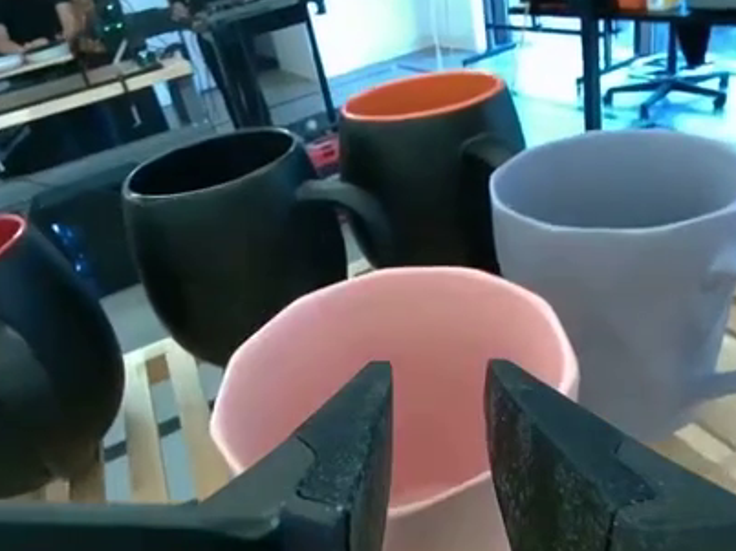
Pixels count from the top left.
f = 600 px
(1) In this picture, how far from the camera is the pink mug at pixel column 394, row 339?
Solution: 168 millimetres.
(2) Hey, is the hand aimed at the pink mug at pixel column 394, row 339 to within about 40 millimetres? Answer yes or no.
Solution: Yes.
